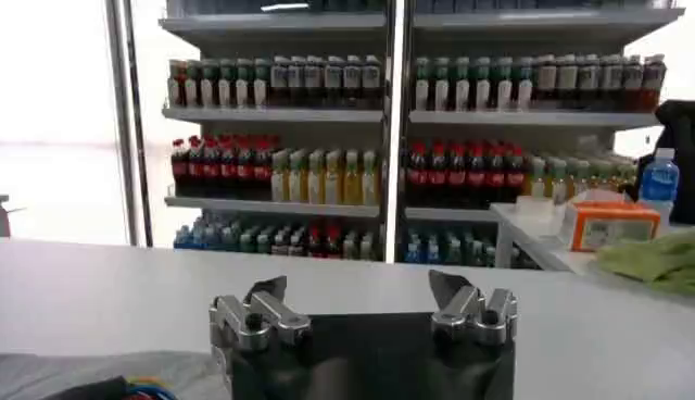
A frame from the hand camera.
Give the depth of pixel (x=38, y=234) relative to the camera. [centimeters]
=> 232.2 cm
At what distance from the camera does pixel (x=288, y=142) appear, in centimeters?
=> 162.4 cm
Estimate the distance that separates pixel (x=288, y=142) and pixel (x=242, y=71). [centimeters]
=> 35.8 cm
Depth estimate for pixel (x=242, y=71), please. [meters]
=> 1.401 m
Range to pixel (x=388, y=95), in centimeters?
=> 123.6 cm
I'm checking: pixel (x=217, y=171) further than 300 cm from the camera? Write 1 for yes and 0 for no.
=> 0
